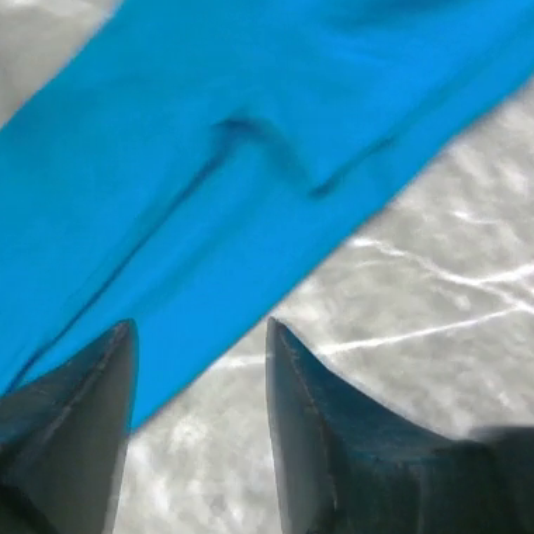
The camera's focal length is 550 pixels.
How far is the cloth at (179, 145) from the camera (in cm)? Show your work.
Actual size: about 19.8 cm
Endpoints: (90, 44), (297, 280)
Apparent size = sqrt((297 - 90)^2 + (280 - 44)^2) = 314 px
Depth = focal length * actual size / apparent size = 550 * 19.8 / 314 = 34.7 cm
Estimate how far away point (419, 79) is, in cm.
31.3
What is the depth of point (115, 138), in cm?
34.6
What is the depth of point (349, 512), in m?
0.064
